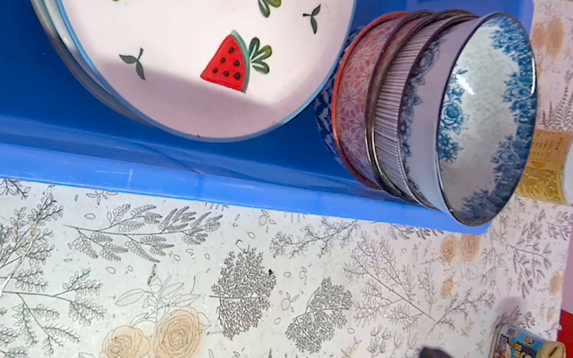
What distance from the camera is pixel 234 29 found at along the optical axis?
0.277 meters

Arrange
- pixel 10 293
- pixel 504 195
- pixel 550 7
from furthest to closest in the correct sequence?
1. pixel 550 7
2. pixel 504 195
3. pixel 10 293

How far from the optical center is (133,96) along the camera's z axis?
23.3 cm

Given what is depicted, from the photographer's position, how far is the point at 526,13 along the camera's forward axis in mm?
375

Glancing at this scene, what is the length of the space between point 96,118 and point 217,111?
0.237 ft

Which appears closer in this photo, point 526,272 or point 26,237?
point 26,237

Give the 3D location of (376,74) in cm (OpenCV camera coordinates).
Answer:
(5.1, -6.0, 29.4)

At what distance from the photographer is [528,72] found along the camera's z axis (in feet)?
1.093

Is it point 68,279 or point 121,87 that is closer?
point 121,87

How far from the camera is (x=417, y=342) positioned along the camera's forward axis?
0.535 m

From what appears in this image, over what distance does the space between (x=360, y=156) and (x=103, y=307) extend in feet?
0.612

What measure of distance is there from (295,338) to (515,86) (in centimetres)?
24.3

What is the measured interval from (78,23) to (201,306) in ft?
0.689

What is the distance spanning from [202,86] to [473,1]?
24.4 cm

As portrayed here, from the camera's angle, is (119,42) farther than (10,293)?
No

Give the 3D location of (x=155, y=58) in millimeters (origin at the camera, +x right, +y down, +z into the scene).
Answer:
(-74, -62, 247)

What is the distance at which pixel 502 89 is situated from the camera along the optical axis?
1.126ft

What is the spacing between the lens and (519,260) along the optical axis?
25.79 inches

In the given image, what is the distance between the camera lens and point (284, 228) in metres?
0.387

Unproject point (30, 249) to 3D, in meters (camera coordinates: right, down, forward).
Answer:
(-0.149, 0.039, 0.256)

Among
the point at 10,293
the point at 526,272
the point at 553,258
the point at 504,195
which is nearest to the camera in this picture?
the point at 10,293

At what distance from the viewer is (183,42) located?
0.256m

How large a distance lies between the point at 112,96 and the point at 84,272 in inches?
4.39
